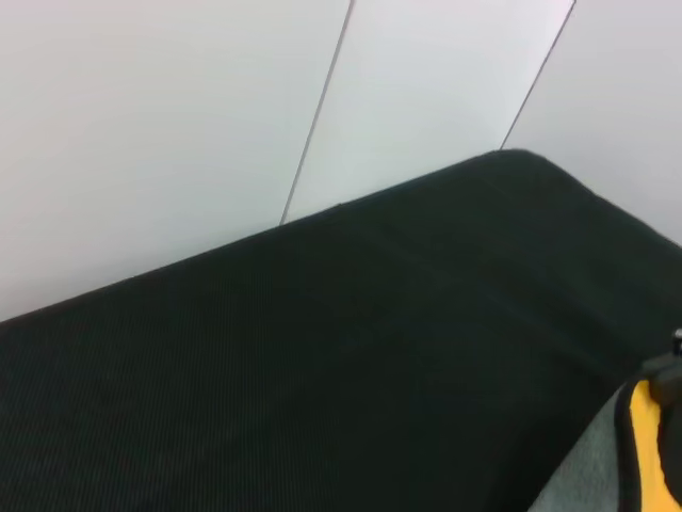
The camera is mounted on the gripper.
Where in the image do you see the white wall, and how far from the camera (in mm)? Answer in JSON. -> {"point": [214, 96], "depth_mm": 343}
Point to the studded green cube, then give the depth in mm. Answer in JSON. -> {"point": null, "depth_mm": null}
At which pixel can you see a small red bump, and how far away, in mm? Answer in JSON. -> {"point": null, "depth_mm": null}
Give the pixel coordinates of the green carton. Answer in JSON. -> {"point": null}
